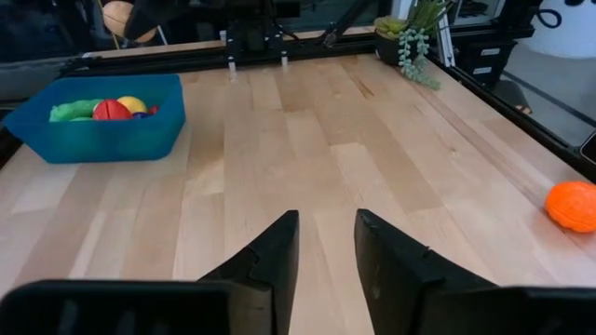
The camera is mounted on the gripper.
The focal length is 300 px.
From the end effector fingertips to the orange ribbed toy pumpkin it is 305 millimetres.
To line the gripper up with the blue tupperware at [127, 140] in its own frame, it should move 224 millimetres to the left and 35 millimetres down.
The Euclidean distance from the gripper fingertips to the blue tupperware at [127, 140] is 346 millimetres.
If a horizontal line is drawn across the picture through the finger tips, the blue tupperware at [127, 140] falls above it.
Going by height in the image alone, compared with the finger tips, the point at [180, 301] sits lower.
